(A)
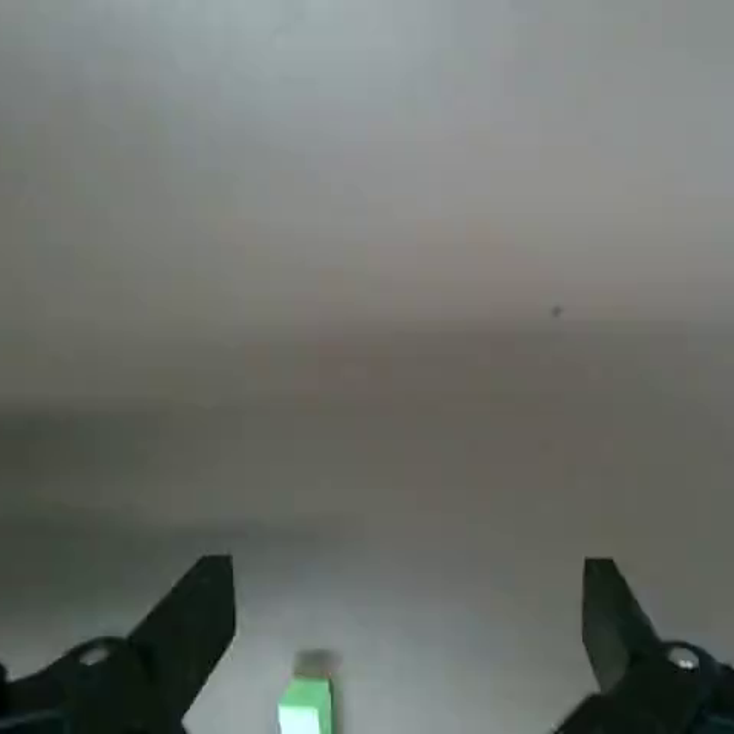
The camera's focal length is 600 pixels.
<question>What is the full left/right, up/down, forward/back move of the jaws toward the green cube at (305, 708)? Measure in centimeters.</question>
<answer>Left 6.2 cm, down 13.2 cm and forward 12.0 cm.</answer>
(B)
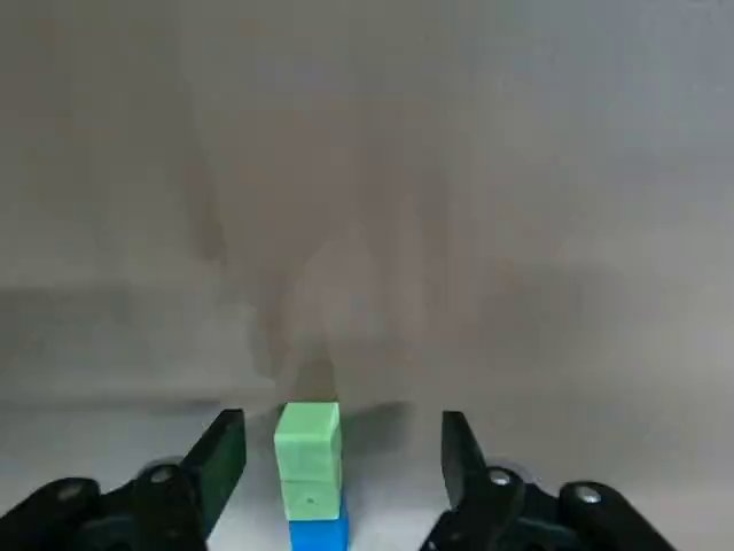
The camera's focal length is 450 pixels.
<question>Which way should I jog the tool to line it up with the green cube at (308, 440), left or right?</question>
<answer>Left.</answer>
